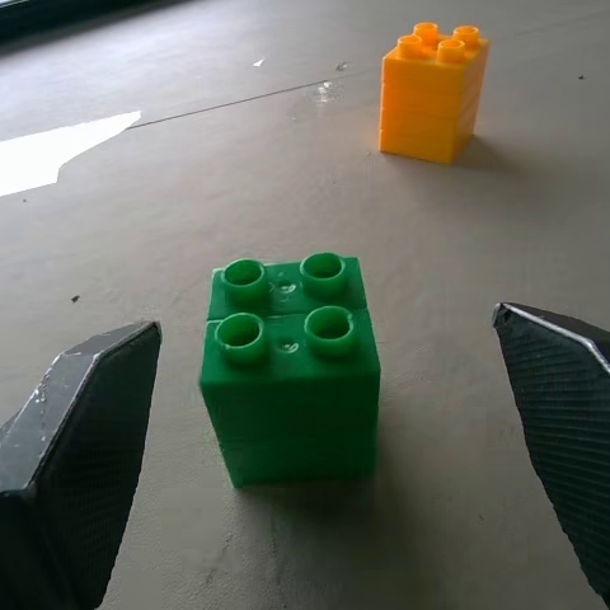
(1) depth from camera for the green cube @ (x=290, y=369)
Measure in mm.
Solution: roughly 90mm
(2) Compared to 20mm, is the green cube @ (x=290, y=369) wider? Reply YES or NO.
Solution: YES
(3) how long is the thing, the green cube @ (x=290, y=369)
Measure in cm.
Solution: roughly 4.7cm
